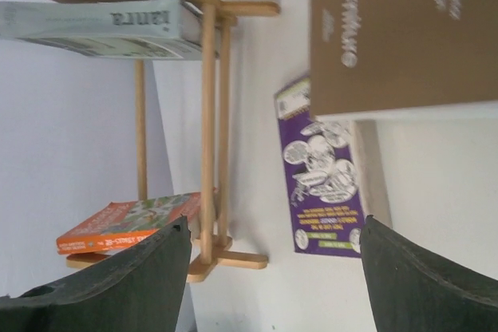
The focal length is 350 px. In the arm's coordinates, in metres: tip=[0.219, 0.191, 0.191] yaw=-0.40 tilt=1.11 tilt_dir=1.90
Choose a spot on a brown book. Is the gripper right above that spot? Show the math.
Brown book: at (412, 49)
Where the gripper would land: (475, 181)
Gap right in the picture ≈ -0.027 m
Gap up in the picture ≈ 0.094 m
Picture right, in the arm's axes = (cos(yaw), sin(yaw)) = (cos(-0.40), sin(-0.40)) = (0.921, -0.389)
Picture up, in the arm's axes = (-sin(yaw), cos(yaw)) = (0.389, 0.921)
Move = gap right × picture right + gap up × picture up = -0.027 × (0.921, -0.389) + 0.094 × (0.389, 0.921) = (0.012, 0.097) m
New position = tip + move = (0.219, 0.191) + (0.012, 0.097) = (0.231, 0.288) m
Length of the move = √(0.012² + 0.097²) = 0.098 m
Lined up (within 0.02 m)? 0.098 ≥ 0.02, so no
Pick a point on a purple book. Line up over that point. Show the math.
Purple book: at (322, 183)
Where the gripper would land: (475, 181)
Gap right in the picture ≈ -0.146 m
Gap up in the picture ≈ -0.018 m
Picture right, in the arm's axes = (cos(yaw), sin(yaw)) = (cos(-0.40), sin(-0.40)) = (0.921, -0.389)
Picture up, in the arm's axes = (-sin(yaw), cos(yaw)) = (0.389, 0.921)
Move = gap right × picture right + gap up × picture up = -0.146 × (0.921, -0.389) + (-0.018) × (0.389, 0.921) = (-0.141, 0.040) m
New position = tip + move = (0.219, 0.191) + (-0.141, 0.040) = (0.078, 0.231) m
Length of the move = √((-0.141)² + 0.040²) = 0.147 m
Already lined up (within 0.02 m)? 0.147 ≥ 0.02, so no
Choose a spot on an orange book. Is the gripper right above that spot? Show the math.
Orange book: at (128, 221)
Where the gripper would land: (475, 181)
Gap right in the picture ≈ -0.394 m
Gap up in the picture ≈ -0.093 m
Picture right, in the arm's axes = (cos(yaw), sin(yaw)) = (cos(-0.40), sin(-0.40)) = (0.921, -0.389)
Picture up, in the arm's axes = (-sin(yaw), cos(yaw)) = (0.389, 0.921)
Move = gap right × picture right + gap up × picture up = -0.394 × (0.921, -0.389) + (-0.093) × (0.389, 0.921) = (-0.399, 0.068) m
New position = tip + move = (0.219, 0.191) + (-0.399, 0.068) = (-0.180, 0.259) m
Length of the move = √((-0.399)² + 0.068²) = 0.405 m
Lined up (within 0.02 m)? 0.405 ≥ 0.02, so no
